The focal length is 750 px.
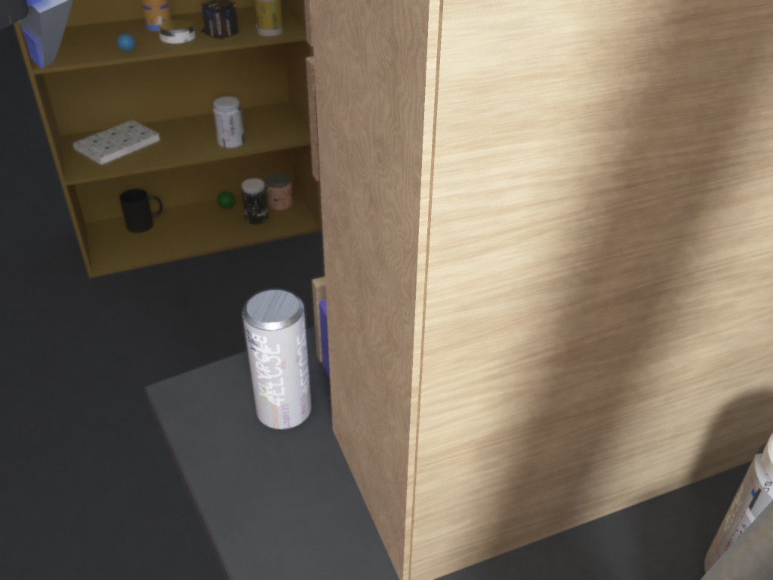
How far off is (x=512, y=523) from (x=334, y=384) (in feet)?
0.626

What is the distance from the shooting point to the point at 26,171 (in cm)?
253.2

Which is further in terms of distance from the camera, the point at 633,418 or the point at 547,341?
the point at 633,418

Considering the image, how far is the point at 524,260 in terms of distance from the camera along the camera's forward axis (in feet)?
1.370

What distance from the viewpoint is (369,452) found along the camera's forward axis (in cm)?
59.4

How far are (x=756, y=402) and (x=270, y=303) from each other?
418mm

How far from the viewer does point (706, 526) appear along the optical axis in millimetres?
637

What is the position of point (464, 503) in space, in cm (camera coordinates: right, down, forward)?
(5.7, 15.5, 54.6)

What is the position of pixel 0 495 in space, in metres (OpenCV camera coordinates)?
(-0.782, 0.415, 1.518)

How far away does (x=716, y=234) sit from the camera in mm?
470

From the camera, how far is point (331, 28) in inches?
17.30

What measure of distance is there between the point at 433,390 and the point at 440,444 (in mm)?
55

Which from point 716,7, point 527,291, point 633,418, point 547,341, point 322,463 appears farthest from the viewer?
point 322,463

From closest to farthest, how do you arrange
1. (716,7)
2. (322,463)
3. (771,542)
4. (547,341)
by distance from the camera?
(771,542), (716,7), (547,341), (322,463)

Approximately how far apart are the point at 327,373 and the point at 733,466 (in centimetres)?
39.2

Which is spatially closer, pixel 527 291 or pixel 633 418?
pixel 527 291

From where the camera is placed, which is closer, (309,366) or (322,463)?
(322,463)

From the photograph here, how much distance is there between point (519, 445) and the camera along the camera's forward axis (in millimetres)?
528

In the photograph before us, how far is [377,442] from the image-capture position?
0.563 m

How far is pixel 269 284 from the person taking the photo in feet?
6.781

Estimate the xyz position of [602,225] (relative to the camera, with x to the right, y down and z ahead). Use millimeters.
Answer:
(122, -37, 425)

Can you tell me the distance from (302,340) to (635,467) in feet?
0.981

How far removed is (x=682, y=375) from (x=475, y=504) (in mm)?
181
